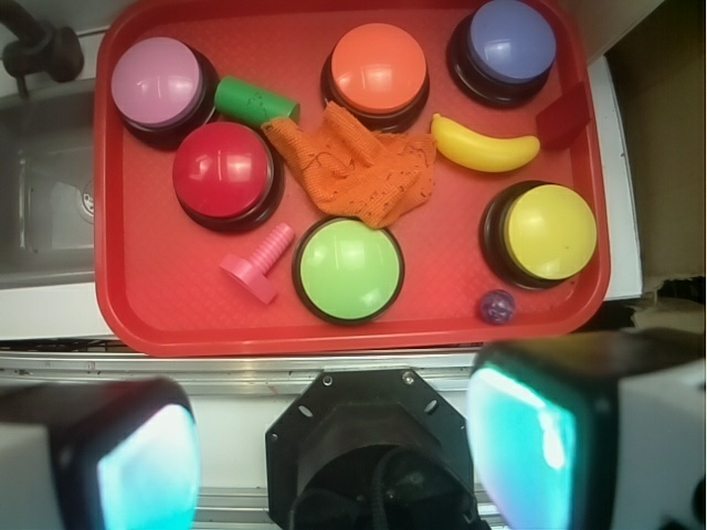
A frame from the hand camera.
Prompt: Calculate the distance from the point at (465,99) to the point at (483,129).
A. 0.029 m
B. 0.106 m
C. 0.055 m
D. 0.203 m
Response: A.

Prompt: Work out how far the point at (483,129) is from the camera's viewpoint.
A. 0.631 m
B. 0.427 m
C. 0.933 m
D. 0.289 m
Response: D.

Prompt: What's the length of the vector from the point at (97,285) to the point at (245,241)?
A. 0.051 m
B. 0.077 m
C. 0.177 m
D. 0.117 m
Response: D.

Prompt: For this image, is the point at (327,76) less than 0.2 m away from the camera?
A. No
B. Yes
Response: A.

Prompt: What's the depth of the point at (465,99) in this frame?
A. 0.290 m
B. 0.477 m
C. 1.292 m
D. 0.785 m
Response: A.

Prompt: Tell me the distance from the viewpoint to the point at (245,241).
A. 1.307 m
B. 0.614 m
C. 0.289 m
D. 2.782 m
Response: C.

